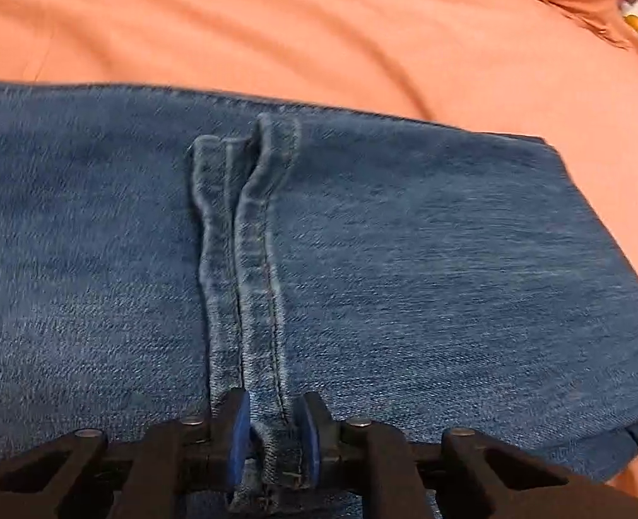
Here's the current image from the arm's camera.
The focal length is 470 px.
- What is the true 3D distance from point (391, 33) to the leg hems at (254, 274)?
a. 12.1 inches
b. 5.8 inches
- a
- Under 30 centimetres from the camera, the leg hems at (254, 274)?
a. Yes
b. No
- a
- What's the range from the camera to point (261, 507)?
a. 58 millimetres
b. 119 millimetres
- b
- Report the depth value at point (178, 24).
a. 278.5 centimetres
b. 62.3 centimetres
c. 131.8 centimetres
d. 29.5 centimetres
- d
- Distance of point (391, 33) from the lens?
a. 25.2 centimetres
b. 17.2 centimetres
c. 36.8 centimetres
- c
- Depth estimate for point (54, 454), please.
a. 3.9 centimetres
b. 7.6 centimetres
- b
